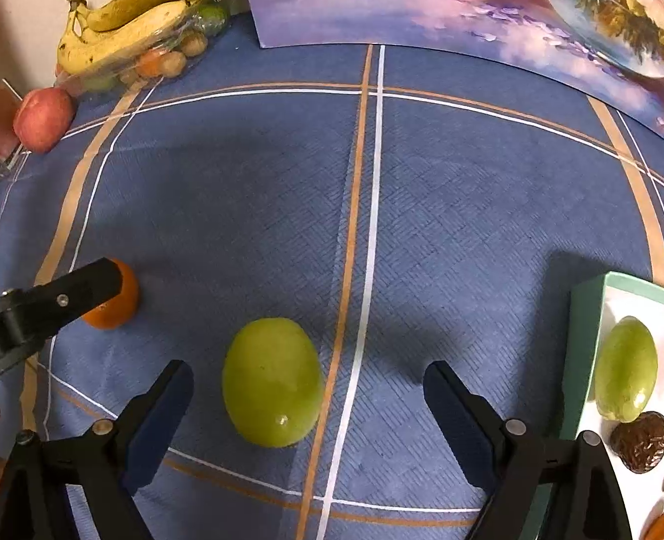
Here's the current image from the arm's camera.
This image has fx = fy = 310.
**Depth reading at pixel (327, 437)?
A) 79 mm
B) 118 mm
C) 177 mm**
B) 118 mm

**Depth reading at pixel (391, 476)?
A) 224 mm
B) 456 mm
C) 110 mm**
C) 110 mm

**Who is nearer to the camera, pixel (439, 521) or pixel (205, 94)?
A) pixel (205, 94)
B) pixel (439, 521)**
B) pixel (439, 521)

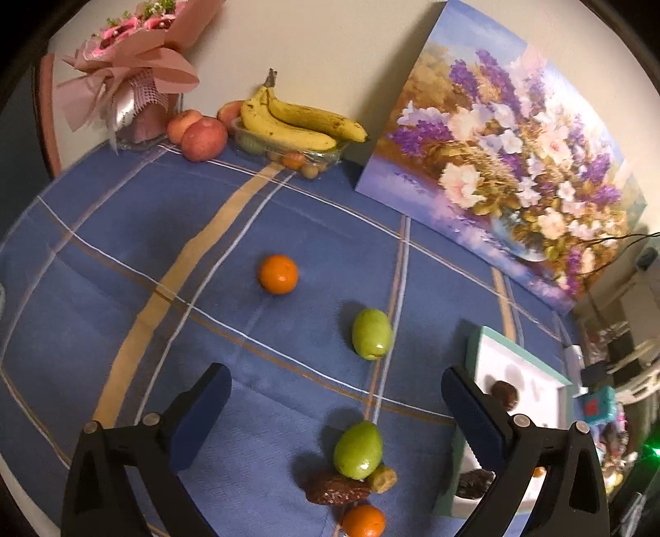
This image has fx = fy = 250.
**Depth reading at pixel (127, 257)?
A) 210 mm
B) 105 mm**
A) 210 mm

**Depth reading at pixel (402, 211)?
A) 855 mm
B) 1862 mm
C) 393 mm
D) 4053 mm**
C) 393 mm

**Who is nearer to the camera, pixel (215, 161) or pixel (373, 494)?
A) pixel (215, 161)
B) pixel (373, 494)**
B) pixel (373, 494)

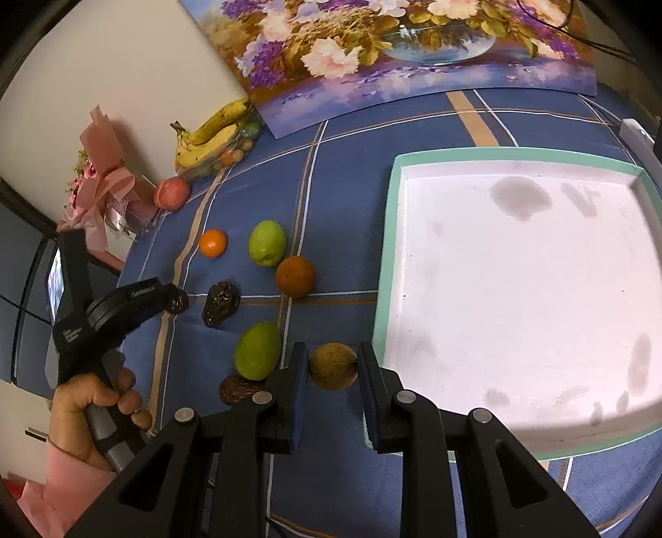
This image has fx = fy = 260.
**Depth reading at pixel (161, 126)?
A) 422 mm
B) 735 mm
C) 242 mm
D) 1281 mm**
A) 422 mm

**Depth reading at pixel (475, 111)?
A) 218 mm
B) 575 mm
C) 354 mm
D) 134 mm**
A) 218 mm

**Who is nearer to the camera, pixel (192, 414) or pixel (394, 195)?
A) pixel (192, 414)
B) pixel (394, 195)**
A) pixel (192, 414)

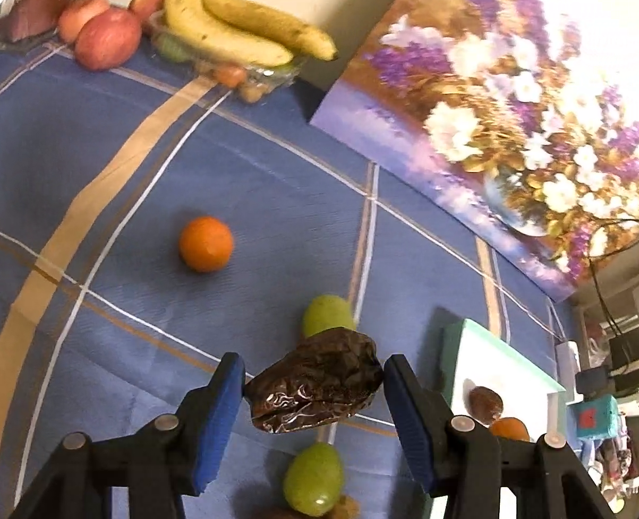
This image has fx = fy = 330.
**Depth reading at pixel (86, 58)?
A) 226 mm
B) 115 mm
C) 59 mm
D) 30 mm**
A) 226 mm

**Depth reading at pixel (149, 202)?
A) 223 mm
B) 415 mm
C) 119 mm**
A) 223 mm

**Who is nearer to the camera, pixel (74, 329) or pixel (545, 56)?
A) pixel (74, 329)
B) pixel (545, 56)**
A) pixel (74, 329)

